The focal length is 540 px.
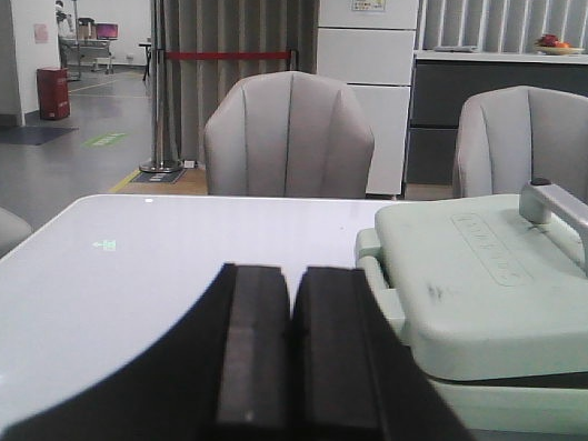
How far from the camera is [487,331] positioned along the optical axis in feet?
1.170

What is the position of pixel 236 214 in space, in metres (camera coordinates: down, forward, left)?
(-0.009, 0.861, 0.091)

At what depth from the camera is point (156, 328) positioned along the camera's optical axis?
1.769 feet

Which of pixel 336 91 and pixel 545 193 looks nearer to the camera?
pixel 545 193

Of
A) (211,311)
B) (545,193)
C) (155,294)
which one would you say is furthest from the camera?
(155,294)

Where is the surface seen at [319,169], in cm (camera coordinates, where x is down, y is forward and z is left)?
(-15.5, 164.6, -7.8)

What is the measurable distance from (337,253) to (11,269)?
0.399 metres

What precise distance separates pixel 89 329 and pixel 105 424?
19.97 inches

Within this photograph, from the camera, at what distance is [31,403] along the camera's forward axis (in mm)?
431

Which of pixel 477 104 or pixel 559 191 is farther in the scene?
pixel 477 104

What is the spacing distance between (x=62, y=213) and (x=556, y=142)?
3.880ft

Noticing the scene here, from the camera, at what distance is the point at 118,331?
0.531 meters

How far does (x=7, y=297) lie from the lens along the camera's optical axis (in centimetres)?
59.1

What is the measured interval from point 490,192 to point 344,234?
0.725 meters

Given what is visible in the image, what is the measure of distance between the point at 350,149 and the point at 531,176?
1.588 feet

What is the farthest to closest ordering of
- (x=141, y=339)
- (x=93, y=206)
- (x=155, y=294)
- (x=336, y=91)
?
(x=336, y=91) > (x=93, y=206) > (x=155, y=294) > (x=141, y=339)

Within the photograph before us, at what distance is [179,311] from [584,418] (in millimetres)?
370

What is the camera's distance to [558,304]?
37.2 centimetres

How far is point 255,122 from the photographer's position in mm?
1607

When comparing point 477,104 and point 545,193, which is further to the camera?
point 477,104

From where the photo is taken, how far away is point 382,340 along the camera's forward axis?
0.088 meters

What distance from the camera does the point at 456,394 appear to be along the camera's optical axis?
36.5cm

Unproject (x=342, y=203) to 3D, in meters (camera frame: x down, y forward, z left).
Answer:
(-0.029, 0.933, -0.084)
